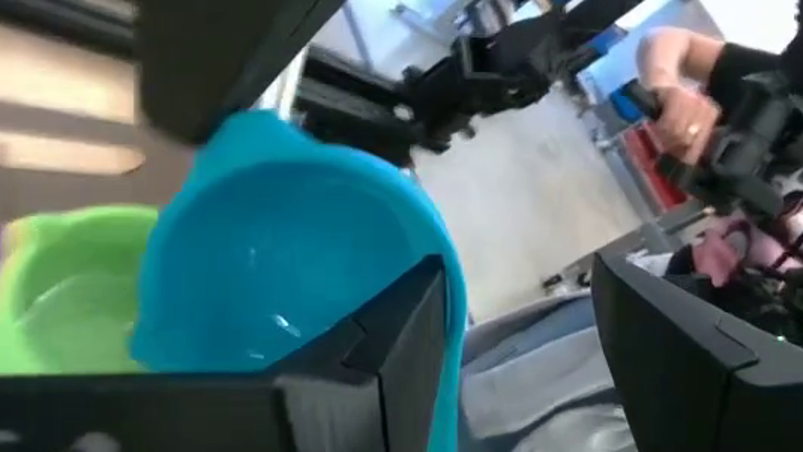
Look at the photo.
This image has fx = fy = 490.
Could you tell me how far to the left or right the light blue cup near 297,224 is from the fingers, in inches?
From here, 2.0 in to the left.
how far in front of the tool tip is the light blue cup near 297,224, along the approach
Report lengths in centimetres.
Roughly 0.8 cm.
